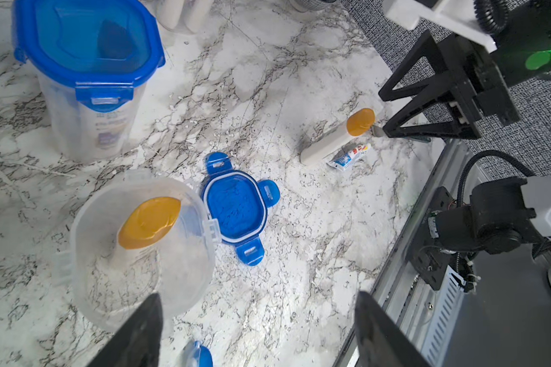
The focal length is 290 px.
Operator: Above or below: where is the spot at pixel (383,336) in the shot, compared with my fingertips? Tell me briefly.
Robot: The spot at pixel (383,336) appears below the fingertips in the shot.
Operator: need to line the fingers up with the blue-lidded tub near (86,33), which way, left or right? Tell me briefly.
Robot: From what I can see, left.
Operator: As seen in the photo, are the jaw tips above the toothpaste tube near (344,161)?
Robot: No.
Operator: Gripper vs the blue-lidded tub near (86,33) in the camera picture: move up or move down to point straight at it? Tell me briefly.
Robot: Direction: up.
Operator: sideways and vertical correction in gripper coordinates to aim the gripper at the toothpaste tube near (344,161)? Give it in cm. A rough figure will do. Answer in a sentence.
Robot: It's 14 cm right and 14 cm down.
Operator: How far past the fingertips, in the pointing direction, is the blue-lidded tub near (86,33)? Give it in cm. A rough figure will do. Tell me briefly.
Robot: 13 cm or so.
